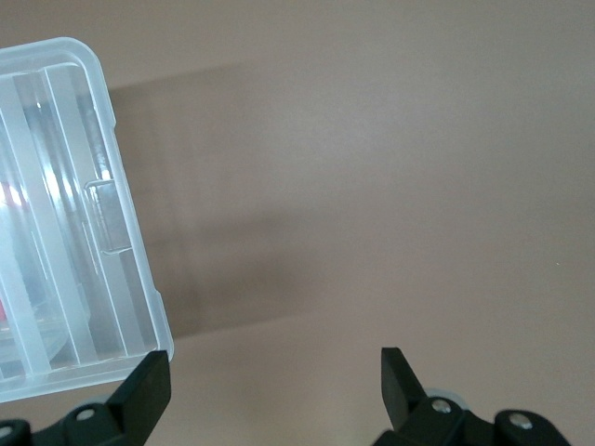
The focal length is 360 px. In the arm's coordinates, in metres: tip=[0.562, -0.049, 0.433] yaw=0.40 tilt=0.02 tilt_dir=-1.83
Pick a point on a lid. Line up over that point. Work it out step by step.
Lid: at (65, 213)
Going straight down, the gripper lands at: (294, 225)
Offset right in the image ≈ -0.295 m
Offset up in the image ≈ 0.038 m
Image right, in the arm's axes = (cos(yaw), sin(yaw)) = (cos(0.40), sin(0.40)) = (0.921, 0.389)
Image up, in the arm's axes = (-sin(yaw), cos(yaw)) = (-0.389, 0.921)
Move = offset right × image right + offset up × image up = -0.295 × (0.921, 0.389) + 0.038 × (-0.389, 0.921) = (-0.286, -0.080) m
Goal = tip + move = (0.562, -0.049) + (-0.286, -0.080) = (0.276, -0.129) m
Length of the move = √((-0.286)² + (-0.080)²) = 0.297 m
Lined up already (within 0.02 m)? 0.297 ≥ 0.02, so no
